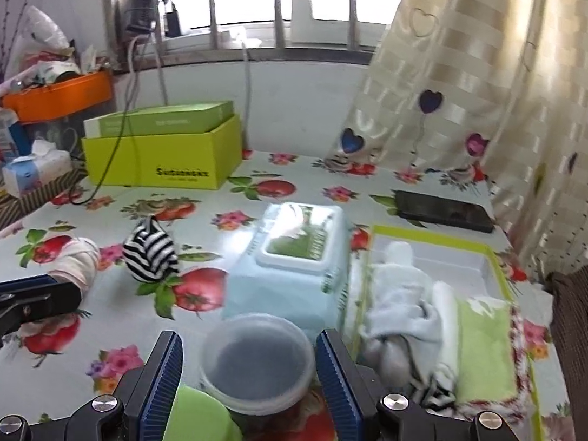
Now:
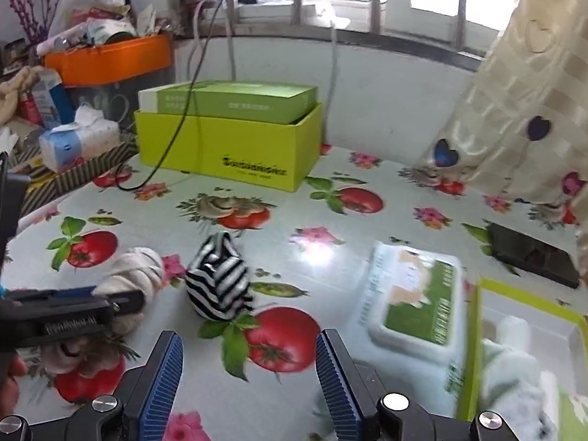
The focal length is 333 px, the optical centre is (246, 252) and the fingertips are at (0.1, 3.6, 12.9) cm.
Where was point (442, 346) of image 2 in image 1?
[317, 261]
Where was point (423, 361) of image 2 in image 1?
[301, 273]
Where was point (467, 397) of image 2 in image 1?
[359, 309]
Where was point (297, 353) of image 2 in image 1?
[213, 297]
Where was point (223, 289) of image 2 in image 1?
[151, 254]
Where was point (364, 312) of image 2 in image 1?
[252, 247]
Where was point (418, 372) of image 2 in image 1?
[297, 281]
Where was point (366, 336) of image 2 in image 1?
[253, 261]
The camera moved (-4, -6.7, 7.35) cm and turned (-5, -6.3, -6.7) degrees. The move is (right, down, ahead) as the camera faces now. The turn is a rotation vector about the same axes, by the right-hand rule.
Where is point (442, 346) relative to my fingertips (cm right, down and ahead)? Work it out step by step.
In image 1: (317, 261)
Lens distortion: too large to triangulate
Depth ≈ 17.8 cm
Right of the camera ≈ 12.3 cm
Down from the camera ≈ 5.9 cm
From the fingertips = (right, down, depth) − fingertips = (12.3, 5.9, 17.8) − (0.1, 3.6, 12.9) = (12.2, 2.3, 4.9) cm
Between the fingers? no
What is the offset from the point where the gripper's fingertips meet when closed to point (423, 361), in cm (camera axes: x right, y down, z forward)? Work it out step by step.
In image 1: (301, 273)
Lens distortion: too large to triangulate
Depth ≈ 17.7 cm
Right of the camera ≈ 10.9 cm
Down from the camera ≈ 6.7 cm
From the fingertips = (right, down, depth) − fingertips = (10.9, 6.7, 17.7) − (0.1, 3.6, 12.9) = (10.8, 3.1, 4.8) cm
Between the fingers? no
